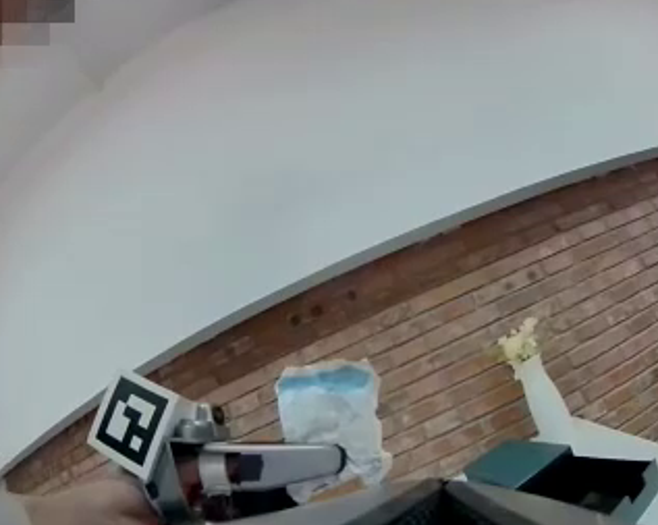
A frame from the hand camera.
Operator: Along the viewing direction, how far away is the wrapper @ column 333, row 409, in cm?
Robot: about 23.6 centimetres
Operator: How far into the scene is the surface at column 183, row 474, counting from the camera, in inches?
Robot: about 8.0 inches
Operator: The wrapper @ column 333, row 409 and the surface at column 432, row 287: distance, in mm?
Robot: about 729 millimetres
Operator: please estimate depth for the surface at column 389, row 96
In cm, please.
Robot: about 100.8 centimetres
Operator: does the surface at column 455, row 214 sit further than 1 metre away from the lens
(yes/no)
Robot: no
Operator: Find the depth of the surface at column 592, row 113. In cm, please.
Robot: about 79.0 centimetres
